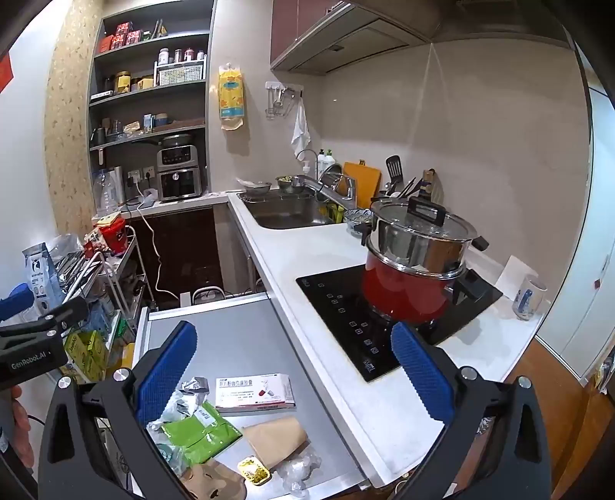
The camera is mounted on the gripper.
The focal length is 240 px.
Is the point at x=412, y=410 less than 15 cm out from the lens? (Y/N)
N
Is the point at x=449, y=364 less than 11 cm out from the lens? (Y/N)
Y
Is the point at x=397, y=101 less than 50 cm out from the lens? (Y/N)
N
Is the point at x=165, y=425 less than 50 cm out from the lens? (Y/N)
Y
Is the point at x=251, y=102 less than 300 cm out from the lens? (Y/N)
Y
